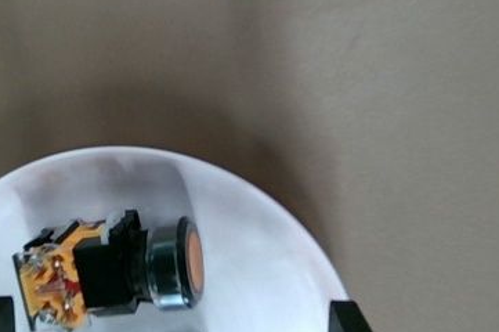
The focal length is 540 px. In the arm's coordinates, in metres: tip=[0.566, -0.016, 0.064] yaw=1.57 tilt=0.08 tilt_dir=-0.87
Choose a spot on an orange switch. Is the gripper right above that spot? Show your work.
Orange switch: pixel (114, 273)
Going straight down, the gripper lands at: (186, 268)
Error right in the image ≈ -0.027 m
Error up in the image ≈ -0.003 m
Image right, in the arm's axes = (cos(yaw), sin(yaw)) = (cos(1.57), sin(1.57)) = (0.001, 1.000)
Image up, in the arm's axes = (-sin(yaw), cos(yaw)) = (-1.000, 0.001)
Move = error right · image right + error up · image up = -0.027 · (0.001, 1.000) + (-0.003) · (-1.000, 0.001) = (0.003, -0.027) m
Goal = tip + move = (0.566, -0.016) + (0.003, -0.027) = (0.569, -0.043) m
Length of the move = √(0.003² + (-0.027)²) = 0.027 m
Lined up (within 0.02 m)? 0.027 ≥ 0.02, so no
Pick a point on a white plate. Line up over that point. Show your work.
White plate: pixel (278, 269)
Going straight down, the gripper lands at: (186, 268)
Error right in the image ≈ 0.035 m
Error up in the image ≈ -0.012 m
Image right, in the arm's axes = (cos(yaw), sin(yaw)) = (cos(1.57), sin(1.57)) = (0.001, 1.000)
Image up, in the arm's axes = (-sin(yaw), cos(yaw)) = (-1.000, 0.001)
Move = error right · image right + error up · image up = 0.035 · (0.001, 1.000) + (-0.012) · (-1.000, 0.001) = (0.012, 0.035) m
Goal = tip + move = (0.566, -0.016) + (0.012, 0.035) = (0.578, 0.019) m
Length of the move = √(0.012² + 0.035²) = 0.037 m
Lined up to begin with (within 0.02 m)? 0.037 ≥ 0.02, so no
